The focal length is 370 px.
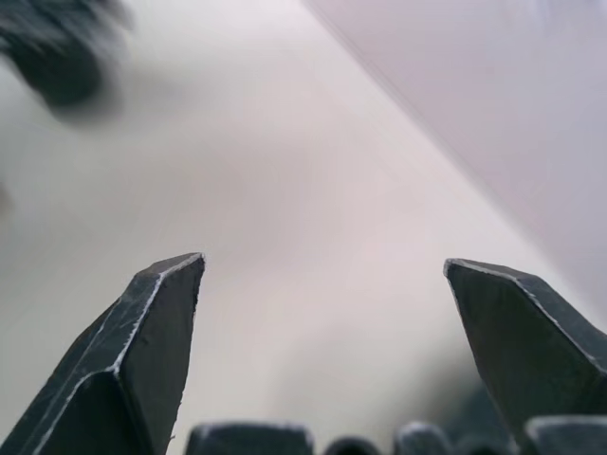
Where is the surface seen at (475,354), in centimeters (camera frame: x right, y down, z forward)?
(3.9, 3.0, 8.7)

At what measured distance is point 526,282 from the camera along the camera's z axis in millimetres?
75

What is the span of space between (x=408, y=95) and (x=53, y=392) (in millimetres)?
305

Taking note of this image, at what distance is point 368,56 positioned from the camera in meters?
0.32

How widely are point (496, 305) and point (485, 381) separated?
0.02 meters

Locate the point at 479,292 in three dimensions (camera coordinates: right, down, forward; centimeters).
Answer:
(4.0, 1.6, 8.7)

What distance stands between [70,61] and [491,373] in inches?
9.63

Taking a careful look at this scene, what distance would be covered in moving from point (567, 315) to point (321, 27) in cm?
32.8

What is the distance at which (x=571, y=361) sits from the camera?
0.06 metres

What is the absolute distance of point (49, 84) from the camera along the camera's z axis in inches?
8.44

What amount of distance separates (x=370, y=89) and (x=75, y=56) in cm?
20.2

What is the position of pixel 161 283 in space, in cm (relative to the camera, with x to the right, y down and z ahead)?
(-2.9, 1.1, 7.4)

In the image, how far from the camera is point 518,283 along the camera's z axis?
2.93 inches

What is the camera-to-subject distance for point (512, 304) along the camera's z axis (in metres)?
0.07

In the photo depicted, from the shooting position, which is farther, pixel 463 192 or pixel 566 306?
pixel 463 192

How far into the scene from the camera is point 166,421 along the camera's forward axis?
2.73 inches

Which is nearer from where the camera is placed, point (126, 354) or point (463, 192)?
point (126, 354)

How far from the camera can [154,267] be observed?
3.37 inches

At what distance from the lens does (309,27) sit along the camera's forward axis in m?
0.33
